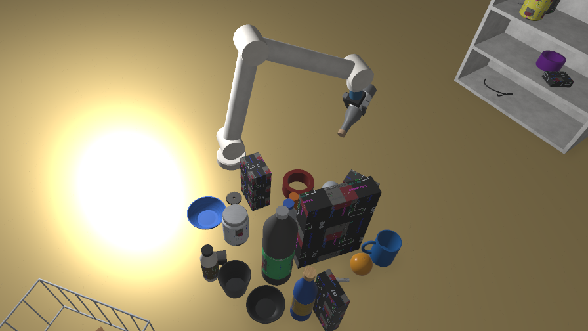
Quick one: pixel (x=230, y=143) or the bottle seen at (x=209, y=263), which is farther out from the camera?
pixel (x=230, y=143)
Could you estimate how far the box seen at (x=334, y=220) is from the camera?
40.2 inches
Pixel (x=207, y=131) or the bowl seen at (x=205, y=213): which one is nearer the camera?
the bowl seen at (x=205, y=213)
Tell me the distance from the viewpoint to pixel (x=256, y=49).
42.2 inches
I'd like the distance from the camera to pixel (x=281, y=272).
41.9 inches
